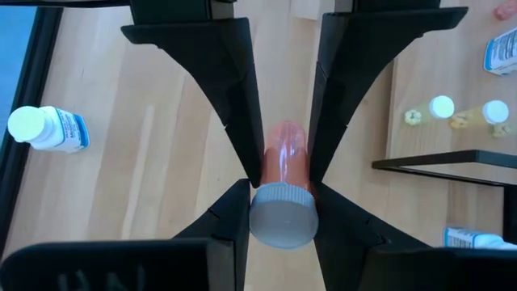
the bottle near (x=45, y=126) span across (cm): 5.1
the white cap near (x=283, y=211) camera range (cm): 9.2
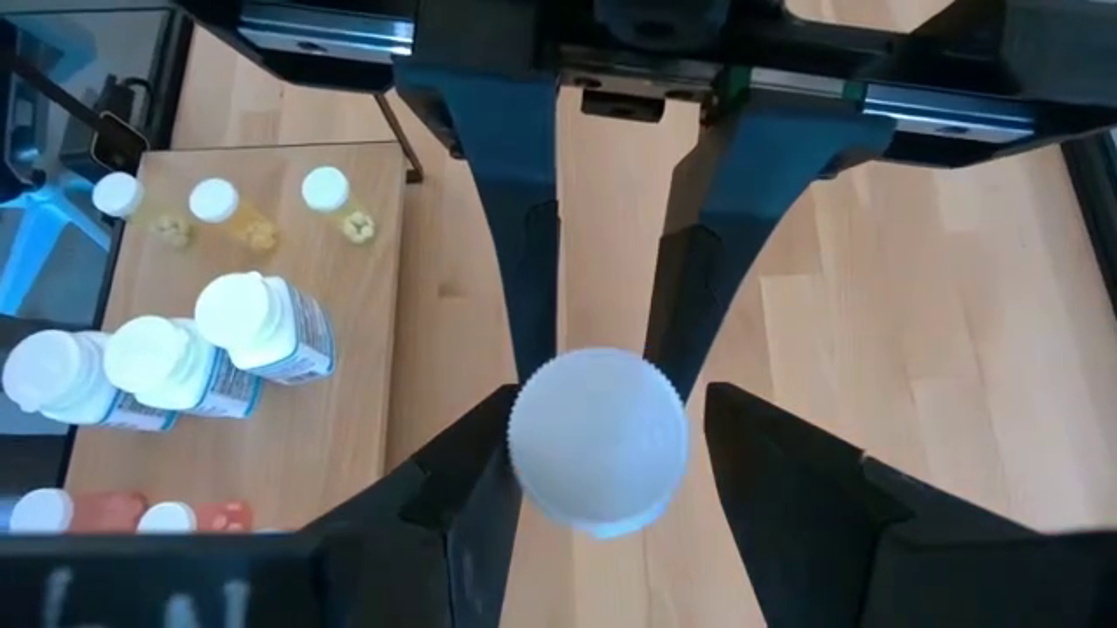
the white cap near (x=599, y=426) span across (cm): 2.7
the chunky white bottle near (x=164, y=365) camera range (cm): 28.6
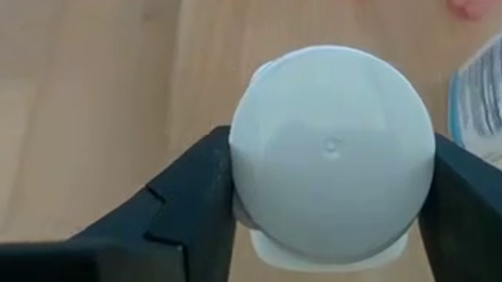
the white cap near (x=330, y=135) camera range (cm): 9.4
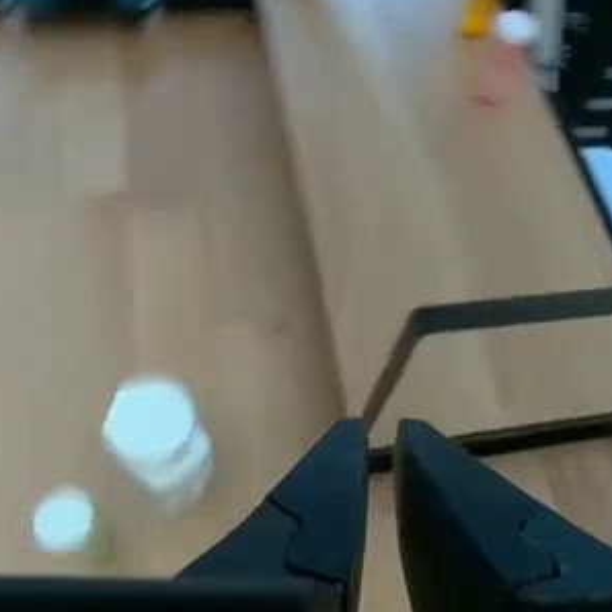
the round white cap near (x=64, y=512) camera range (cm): 30.3
